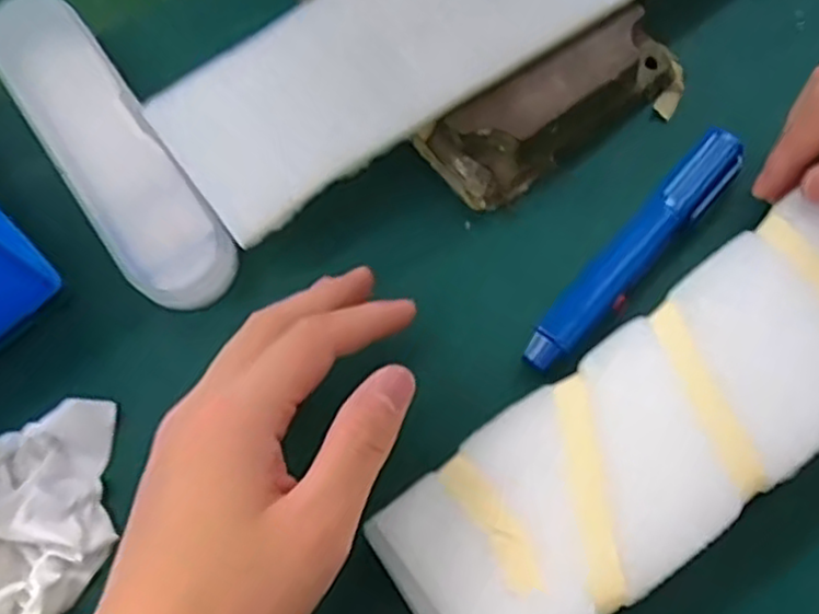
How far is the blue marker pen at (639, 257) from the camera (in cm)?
35.1
